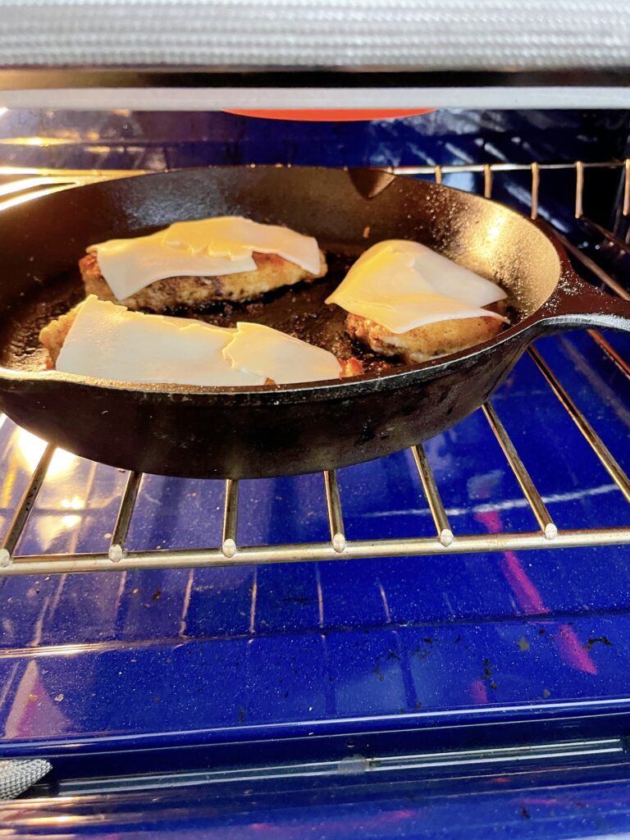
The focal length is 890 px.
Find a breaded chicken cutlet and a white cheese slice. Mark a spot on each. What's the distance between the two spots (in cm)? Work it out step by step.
Breaded chicken cutlet: at (67, 320), depth ≈ 42.4 cm
White cheese slice: at (198, 251), depth ≈ 48.5 cm
Offset across the image ≈ 7.0 cm
Depth offset = 48.5 − 42.4 = 6.1 cm
Distance = √(offset across the image² + depth offset²) = √(7.0² + 6.1²) = 9.3 cm
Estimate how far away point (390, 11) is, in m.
0.257
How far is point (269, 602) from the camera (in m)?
0.397
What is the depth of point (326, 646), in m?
0.381
